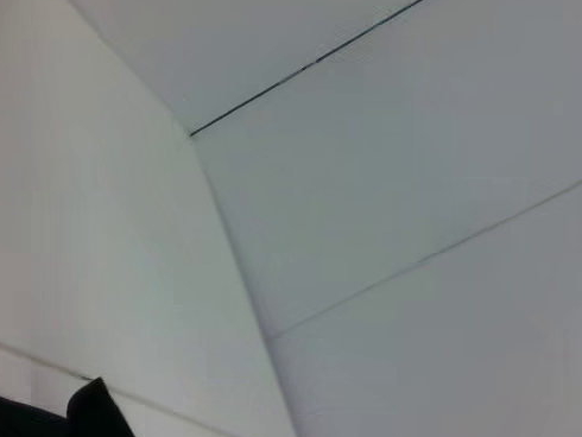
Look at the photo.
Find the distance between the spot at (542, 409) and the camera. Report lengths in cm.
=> 83.1 cm.
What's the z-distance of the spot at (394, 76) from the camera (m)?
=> 1.098 m.
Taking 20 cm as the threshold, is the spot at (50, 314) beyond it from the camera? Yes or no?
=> Yes.
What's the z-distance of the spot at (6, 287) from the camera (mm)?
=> 478 mm.
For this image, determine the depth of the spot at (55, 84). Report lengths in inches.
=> 29.0 in.
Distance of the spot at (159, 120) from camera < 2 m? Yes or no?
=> Yes.
